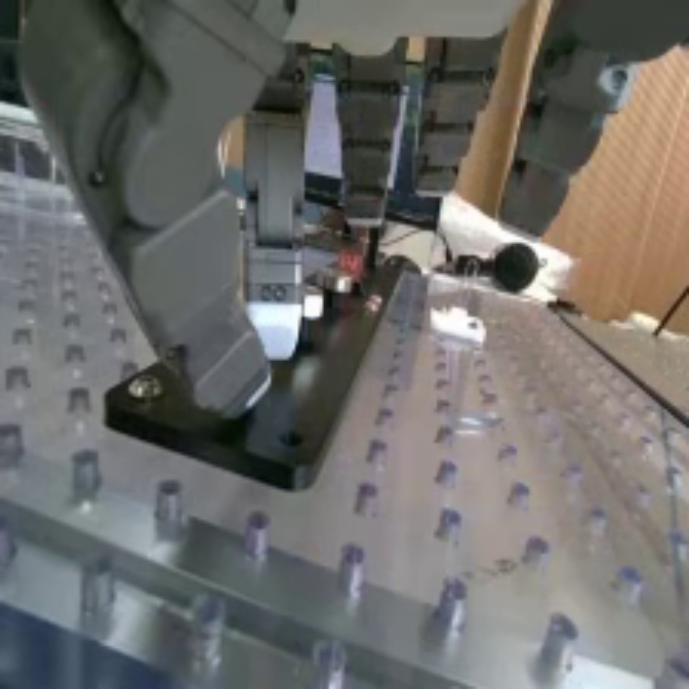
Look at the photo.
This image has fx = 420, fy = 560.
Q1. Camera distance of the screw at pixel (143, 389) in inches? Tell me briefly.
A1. Roughly 5.4 inches from the viewpoint.

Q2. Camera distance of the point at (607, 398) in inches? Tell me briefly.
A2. Roughly 9.9 inches from the viewpoint.

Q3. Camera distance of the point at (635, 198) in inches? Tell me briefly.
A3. Roughly 95.8 inches from the viewpoint.

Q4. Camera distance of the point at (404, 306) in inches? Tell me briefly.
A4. Roughly 14.0 inches from the viewpoint.

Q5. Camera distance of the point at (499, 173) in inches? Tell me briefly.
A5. Roughly 106.0 inches from the viewpoint.

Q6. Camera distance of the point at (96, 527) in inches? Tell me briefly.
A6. Roughly 3.8 inches from the viewpoint.

